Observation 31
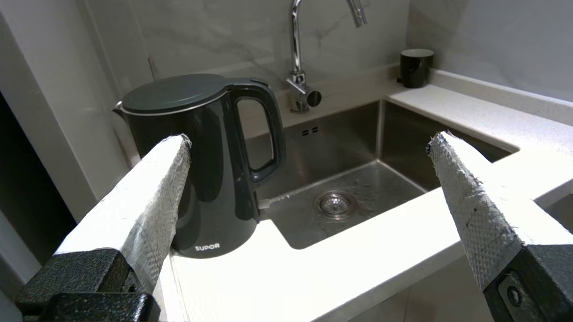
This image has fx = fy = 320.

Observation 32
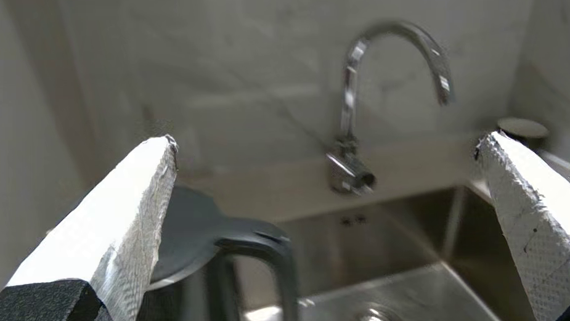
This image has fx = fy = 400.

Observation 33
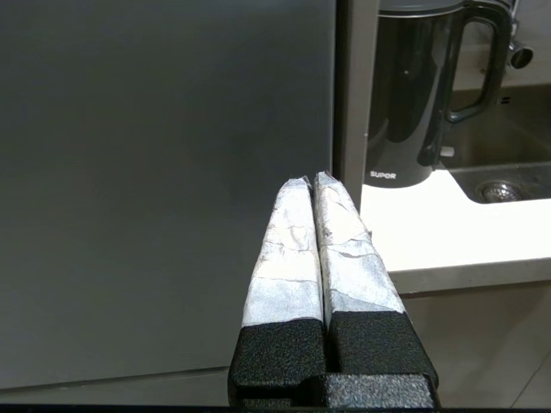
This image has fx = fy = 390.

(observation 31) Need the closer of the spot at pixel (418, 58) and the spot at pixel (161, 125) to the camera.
the spot at pixel (161, 125)
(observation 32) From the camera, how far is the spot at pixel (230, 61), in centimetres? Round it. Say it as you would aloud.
sixty-four centimetres
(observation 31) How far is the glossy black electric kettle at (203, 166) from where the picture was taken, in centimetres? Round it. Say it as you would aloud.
thirty-seven centimetres
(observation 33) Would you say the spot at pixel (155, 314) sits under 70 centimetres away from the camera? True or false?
true
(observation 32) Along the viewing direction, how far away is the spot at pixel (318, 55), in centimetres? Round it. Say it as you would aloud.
sixty-nine centimetres
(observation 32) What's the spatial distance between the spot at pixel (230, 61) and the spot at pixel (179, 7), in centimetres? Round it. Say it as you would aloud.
eleven centimetres
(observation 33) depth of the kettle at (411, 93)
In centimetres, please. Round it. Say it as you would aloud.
forty-five centimetres
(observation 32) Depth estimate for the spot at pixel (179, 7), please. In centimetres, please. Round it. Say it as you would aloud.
fifty-nine centimetres
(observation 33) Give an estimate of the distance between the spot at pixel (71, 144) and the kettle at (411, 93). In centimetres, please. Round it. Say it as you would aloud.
thirty-seven centimetres
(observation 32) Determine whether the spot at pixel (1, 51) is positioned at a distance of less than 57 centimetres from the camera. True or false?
true
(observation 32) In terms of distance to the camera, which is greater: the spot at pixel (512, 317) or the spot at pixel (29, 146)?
the spot at pixel (512, 317)
